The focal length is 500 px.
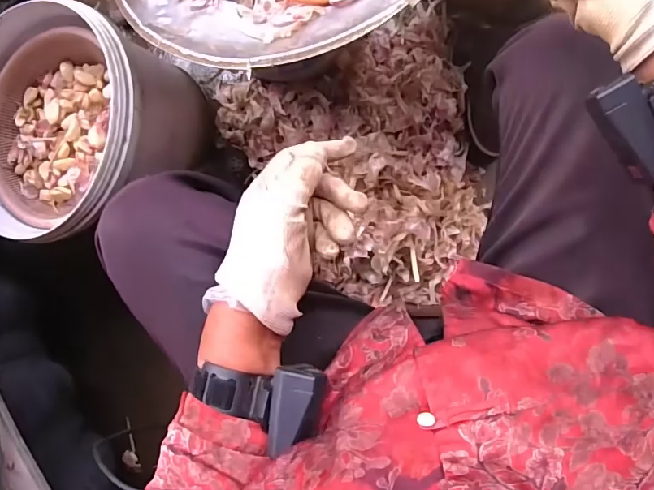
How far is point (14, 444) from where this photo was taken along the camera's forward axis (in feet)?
1.36

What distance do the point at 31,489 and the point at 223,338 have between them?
1.046ft

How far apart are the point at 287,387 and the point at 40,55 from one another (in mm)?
590

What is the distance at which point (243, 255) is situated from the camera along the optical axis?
0.34 meters

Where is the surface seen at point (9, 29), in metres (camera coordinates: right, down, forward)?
(-0.440, -0.288, 0.534)

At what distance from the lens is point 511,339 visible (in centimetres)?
29.9

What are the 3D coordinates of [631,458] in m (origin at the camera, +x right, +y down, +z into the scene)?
(0.150, 0.109, 0.199)

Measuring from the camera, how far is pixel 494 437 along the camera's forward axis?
25.3cm

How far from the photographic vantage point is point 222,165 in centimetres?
83.6

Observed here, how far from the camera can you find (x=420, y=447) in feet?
0.86

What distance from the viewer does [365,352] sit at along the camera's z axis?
0.41 meters

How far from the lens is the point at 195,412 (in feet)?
1.10

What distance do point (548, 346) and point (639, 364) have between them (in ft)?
0.21

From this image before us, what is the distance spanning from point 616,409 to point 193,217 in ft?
1.17

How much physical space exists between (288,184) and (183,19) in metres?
0.26

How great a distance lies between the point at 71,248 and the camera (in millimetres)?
776

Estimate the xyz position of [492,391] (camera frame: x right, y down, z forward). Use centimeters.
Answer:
(9.5, 8.6, 27.2)
